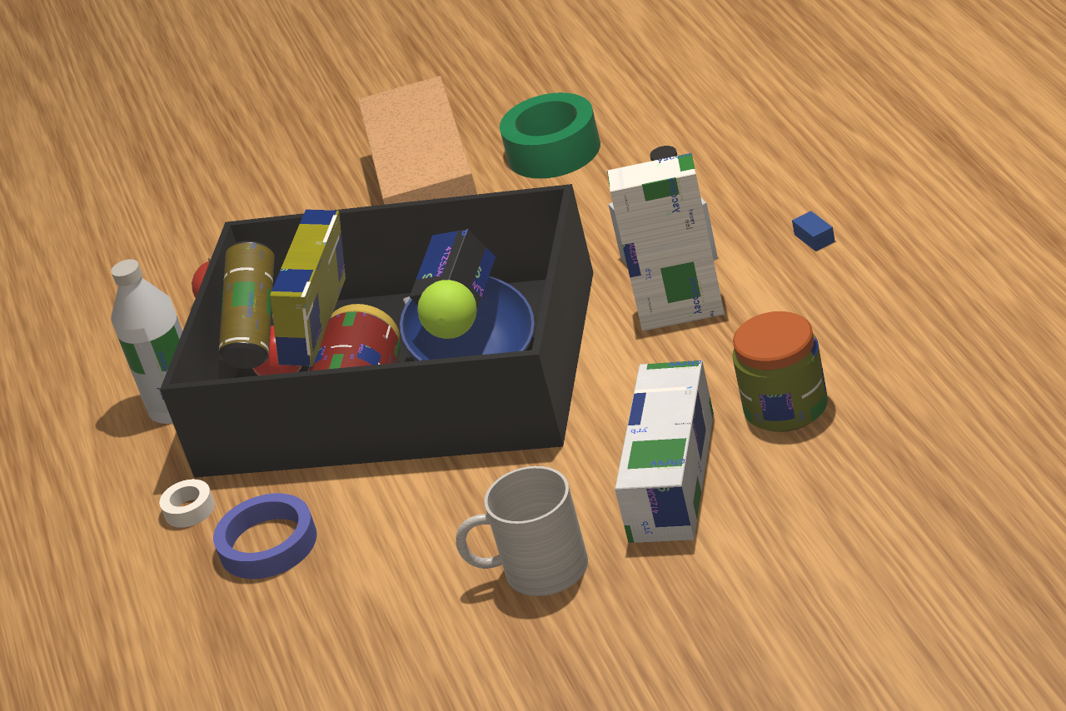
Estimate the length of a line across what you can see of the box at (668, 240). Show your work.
Real span ≈ 8.8 cm
Opposite edges: (624, 250), (707, 233)
Apparent span = √((707 − 624)² + (250 − 233)²) = 85 px
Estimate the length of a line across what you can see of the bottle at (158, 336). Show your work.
Real span ≈ 6.5 cm
Opposite edges: (123, 350), (181, 328)
Apparent span = √((181 − 123)² + (350 − 328)²) = 62 px
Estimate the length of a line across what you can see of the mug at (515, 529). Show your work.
Real span ≈ 11.6 cm
Opposite edges: (502, 476), (533, 595)
Apparent span = √((533 − 502)² + (595 − 476)²) = 123 px
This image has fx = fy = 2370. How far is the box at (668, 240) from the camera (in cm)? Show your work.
Distance from the camera = focal length × real span ÷ apparent span = 2370 × 8.8 ÷ 85 = 245.4 cm
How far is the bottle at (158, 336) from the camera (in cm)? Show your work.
Distance from the camera = focal length × real span ÷ apparent span = 2370 × 6.5 ÷ 62 = 248.5 cm
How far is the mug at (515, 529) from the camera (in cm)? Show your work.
Distance from the camera = focal length × real span ÷ apparent span = 2370 × 11.6 ÷ 123 = 223.5 cm
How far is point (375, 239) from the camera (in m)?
2.64
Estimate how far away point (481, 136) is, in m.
2.92
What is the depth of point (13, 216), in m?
3.01
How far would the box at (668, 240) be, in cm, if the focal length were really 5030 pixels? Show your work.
Distance from the camera = focal length × real span ÷ apparent span = 5030 × 8.8 ÷ 85 = 520.8 cm
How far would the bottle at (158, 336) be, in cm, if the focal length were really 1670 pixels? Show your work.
Distance from the camera = focal length × real span ÷ apparent span = 1670 × 6.5 ÷ 62 = 175.1 cm
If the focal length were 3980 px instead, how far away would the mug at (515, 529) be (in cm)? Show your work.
Distance from the camera = focal length × real span ÷ apparent span = 3980 × 11.6 ÷ 123 = 375.3 cm
